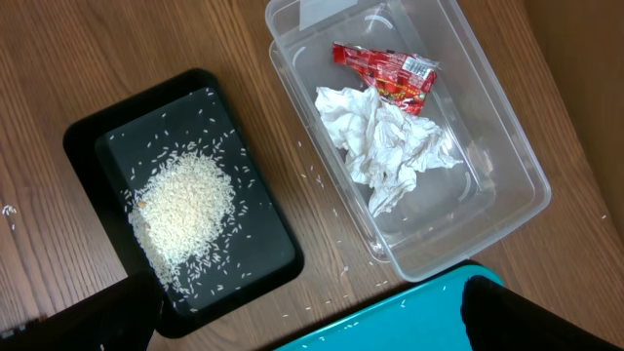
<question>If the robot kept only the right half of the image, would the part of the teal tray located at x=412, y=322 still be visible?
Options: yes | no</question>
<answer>yes</answer>
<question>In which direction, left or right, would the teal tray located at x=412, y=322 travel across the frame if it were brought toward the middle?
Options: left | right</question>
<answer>left</answer>
